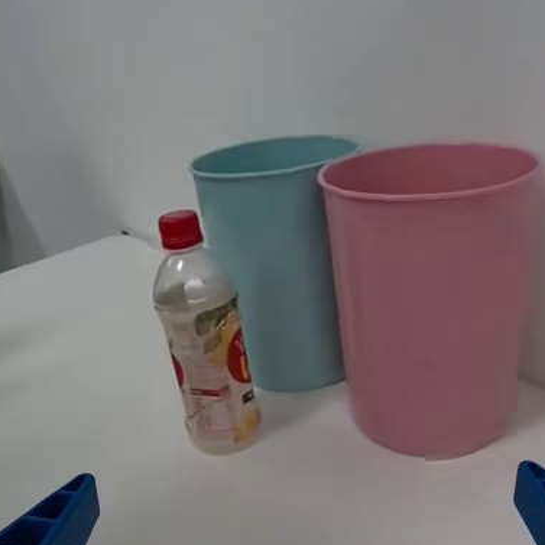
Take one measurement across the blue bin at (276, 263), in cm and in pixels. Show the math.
Physical size ≈ 26.5 cm
Edge pixels: (273, 139), (273, 392)
Apparent size = 392 - 139 = 253 px
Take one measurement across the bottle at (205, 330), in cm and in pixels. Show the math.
Physical size ≈ 6.0 cm
Edge pixels: (166, 341), (238, 322)
Apparent size = √((238 - 166)² + (341 - 322)²) = 74 px
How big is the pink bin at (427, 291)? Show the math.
Physical size ≈ 26.7 cm
Edge pixels: (425, 145), (462, 455)
Apparent size = √((462 - 425)² + (455 - 145)²) = 312 px
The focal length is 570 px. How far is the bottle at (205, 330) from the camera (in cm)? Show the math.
Depth = focal length · physical size / apparent size = 570 · 6.0 / 74 = 46.2 cm
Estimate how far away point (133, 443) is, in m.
0.53
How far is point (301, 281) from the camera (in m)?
0.51
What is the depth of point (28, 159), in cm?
138.6
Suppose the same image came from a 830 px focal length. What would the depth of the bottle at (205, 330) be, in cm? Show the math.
Depth = focal length · physical size / apparent size = 830 · 6.0 / 74 = 67.3 cm
